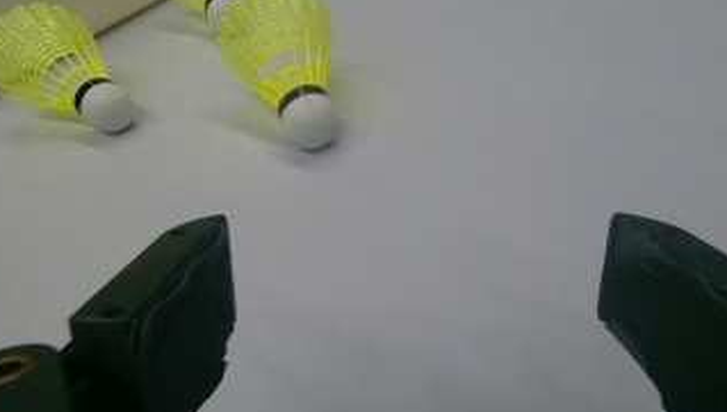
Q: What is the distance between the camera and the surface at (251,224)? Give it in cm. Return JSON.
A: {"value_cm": 21.5}
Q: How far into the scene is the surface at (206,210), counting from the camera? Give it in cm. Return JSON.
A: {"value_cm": 22.6}
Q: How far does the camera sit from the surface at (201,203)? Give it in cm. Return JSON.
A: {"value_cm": 23.0}
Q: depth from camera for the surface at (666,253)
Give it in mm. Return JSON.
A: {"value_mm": 77}
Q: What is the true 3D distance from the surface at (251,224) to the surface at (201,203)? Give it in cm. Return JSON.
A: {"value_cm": 3.2}
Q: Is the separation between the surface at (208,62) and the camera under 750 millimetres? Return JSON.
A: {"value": true}
